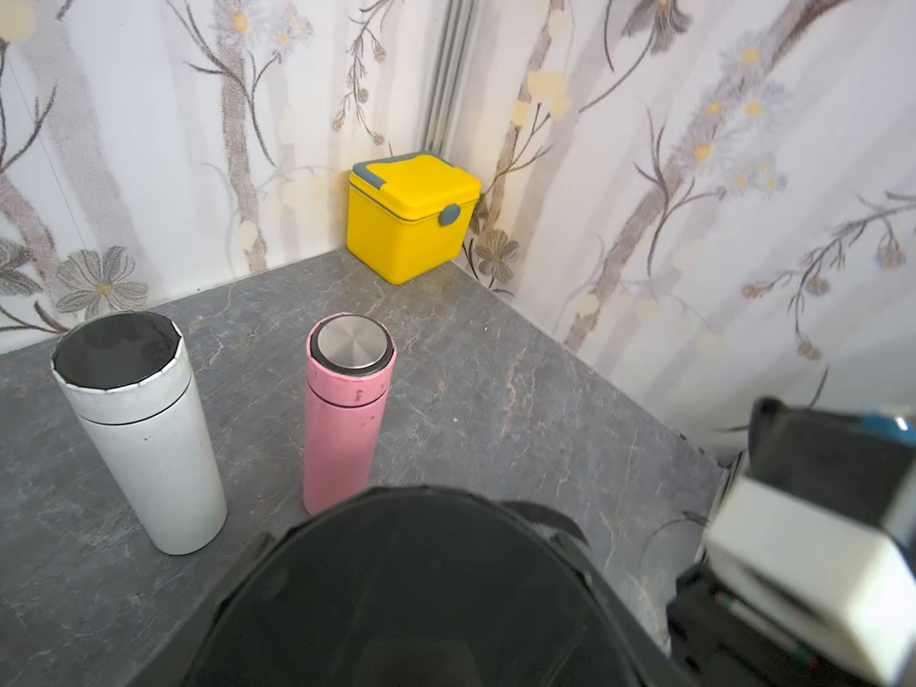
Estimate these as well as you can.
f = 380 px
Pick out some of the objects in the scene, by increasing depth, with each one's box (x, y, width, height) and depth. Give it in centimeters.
- white thermos bottle: [52, 312, 174, 243]; 21.1 cm
- pink thermos bottle: [303, 313, 93, 202]; 26.1 cm
- yellow plastic box: [347, 152, 134, 133]; 61.3 cm

